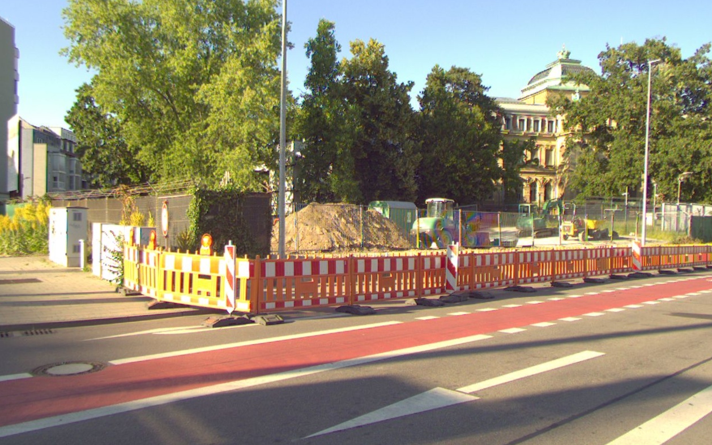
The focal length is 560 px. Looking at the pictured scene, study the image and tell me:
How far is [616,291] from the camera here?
1487cm

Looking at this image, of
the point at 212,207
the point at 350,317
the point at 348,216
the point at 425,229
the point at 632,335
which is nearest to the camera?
the point at 632,335

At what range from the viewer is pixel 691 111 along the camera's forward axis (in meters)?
64.4

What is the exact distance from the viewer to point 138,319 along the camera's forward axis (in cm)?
954

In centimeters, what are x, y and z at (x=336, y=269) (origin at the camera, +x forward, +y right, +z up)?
(1093, -39, -89)

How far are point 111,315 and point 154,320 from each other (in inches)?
29.3

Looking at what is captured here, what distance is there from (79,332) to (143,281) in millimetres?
2807

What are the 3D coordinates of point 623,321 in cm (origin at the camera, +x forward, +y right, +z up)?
(989, 447, -162)

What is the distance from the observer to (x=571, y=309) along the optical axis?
1145 cm

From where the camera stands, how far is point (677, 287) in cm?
1627

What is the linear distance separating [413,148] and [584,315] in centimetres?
4309

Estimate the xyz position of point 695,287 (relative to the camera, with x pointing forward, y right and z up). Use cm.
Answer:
(1648, 937, -173)

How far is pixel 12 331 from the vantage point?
8120 millimetres

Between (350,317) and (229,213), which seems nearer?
(350,317)

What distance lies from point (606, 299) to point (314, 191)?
36.5m

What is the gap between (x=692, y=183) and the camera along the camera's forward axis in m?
63.4

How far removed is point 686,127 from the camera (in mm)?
64404

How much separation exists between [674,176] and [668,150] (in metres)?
3.00

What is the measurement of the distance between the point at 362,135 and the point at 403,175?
199 inches

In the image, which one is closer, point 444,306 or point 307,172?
point 444,306

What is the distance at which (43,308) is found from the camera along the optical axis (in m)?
9.68

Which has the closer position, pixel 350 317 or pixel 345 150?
pixel 350 317

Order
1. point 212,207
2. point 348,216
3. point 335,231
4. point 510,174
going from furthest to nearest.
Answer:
point 510,174 → point 348,216 → point 335,231 → point 212,207
